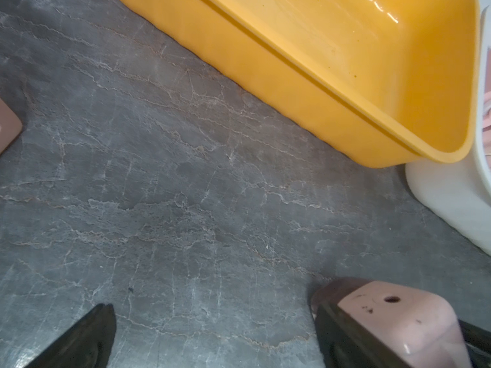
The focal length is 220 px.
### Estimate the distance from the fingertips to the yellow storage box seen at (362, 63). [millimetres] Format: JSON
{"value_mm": 311}

